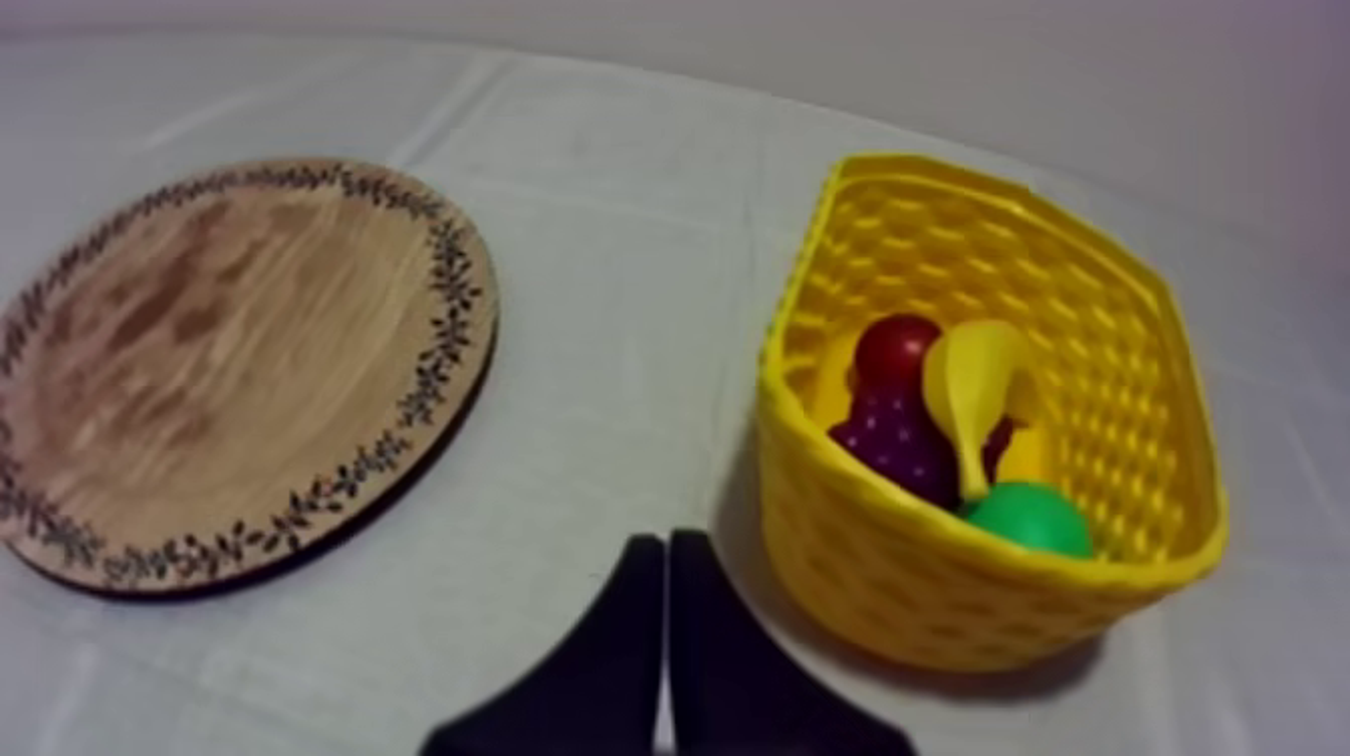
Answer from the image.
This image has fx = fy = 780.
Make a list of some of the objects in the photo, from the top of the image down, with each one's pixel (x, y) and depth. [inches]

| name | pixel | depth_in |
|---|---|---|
| red toy apple | [890, 352] | 13.9 |
| round wooden board | [238, 362] | 13.1 |
| yellow toy banana | [979, 372] | 11.5 |
| purple toy grapes | [892, 433] | 12.0 |
| green toy fruit | [1039, 517] | 10.7 |
| yellow basket | [886, 572] | 9.0 |

